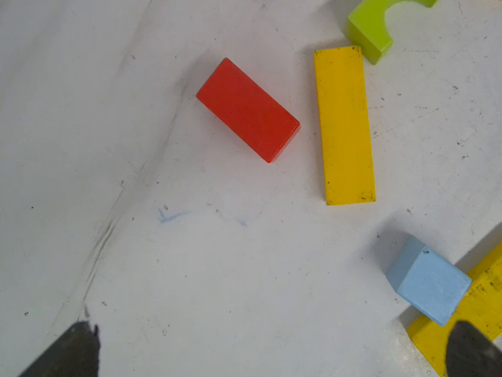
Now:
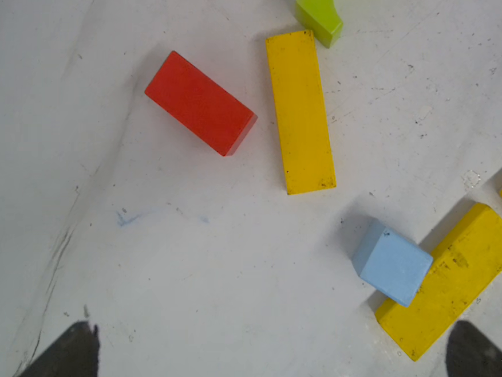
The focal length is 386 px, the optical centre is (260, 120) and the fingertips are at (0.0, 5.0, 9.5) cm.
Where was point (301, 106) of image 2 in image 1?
[345, 119]
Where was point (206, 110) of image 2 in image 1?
[253, 116]
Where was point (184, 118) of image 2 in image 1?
[231, 123]
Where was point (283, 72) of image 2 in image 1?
[329, 85]
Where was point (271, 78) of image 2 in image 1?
[317, 90]
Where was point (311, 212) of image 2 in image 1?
[348, 224]
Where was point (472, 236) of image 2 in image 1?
out of view
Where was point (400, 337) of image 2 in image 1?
[433, 355]
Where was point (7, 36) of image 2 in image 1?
[66, 33]
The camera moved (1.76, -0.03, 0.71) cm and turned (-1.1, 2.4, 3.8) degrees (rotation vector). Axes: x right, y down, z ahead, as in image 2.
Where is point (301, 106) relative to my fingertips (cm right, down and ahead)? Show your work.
Same point in image 1: (345, 119)
Lens distortion: small
Corrected for the turn = (345, 119) rotated by (1.1, -2.4, -3.8) degrees = (328, 107)
Disparity in x = 328 - 301 = 27 px
Pixels from centre = 328 - 260 = 68 px
Depth = (focal length × move right - pixels from centre × move ahead) / disparity = (386 × 1.76 - 68 × 0.71) / 27 = (679.36 - 48.28) / 27 = 631.08 / 27 = 23.4 cm
Right of the camera = (x - centre x) × depth / focal length = (301 - 260) × 23.4 / 386 = 2.5 cm
Down from the camera = (y - centre y) × depth / focal length = (106 - 120) × 23.4 / 386 = -0.8 cm
From the fingertips = (right, down, depth) - fingertips = (2.5, -0.8, 23.4) - (0.0, 5.0, 9.5) = (2.5, -5.8, 13.9) cm
Is that point where the fingertips would close? no
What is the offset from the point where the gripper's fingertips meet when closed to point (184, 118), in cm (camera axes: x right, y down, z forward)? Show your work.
Same point in image 1: (231, 123)
Lens distortion: small
Corrected for the turn = (231, 123) rotated by (1.1, -2.4, -3.8) degrees = (215, 118)
Disparity in x = 215 - 184 = 31 px
Pixels from centre = 215 - 260 = -45 px
Depth = (focal length × move right - pixels from centre × move ahead) / disparity = (386 × 1.76 - (-45) × 0.71) / 31 = (679.36 - (-31.95)) / 31 = 711.31 / 31 = 22.9 cm
Right of the camera = (x - centre x) × depth / focal length = (184 - 260) × 22.9 / 386 = -4.5 cm
Down from the camera = (y - centre y) × depth / focal length = (118 - 120) × 22.9 / 386 = -0.1 cm
From the fingertips = (right, down, depth) - fingertips = (-4.5, -0.1, 22.9) - (0.0, 5.0, 9.5) = (-4.5, -5.1, 13.4) cm
Is that point where the fingertips would close? no
